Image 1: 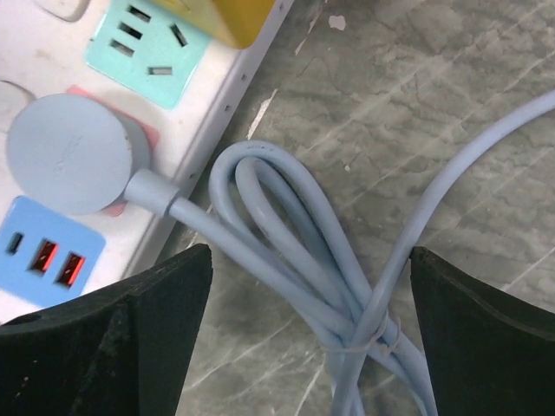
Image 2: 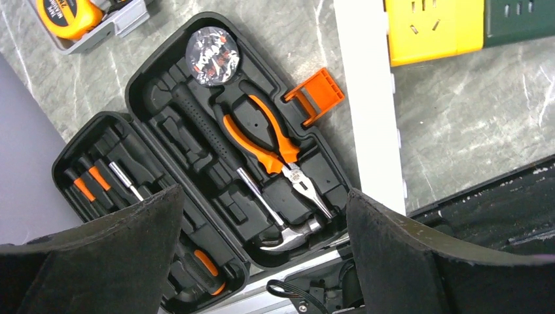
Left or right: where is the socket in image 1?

left

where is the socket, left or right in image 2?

right

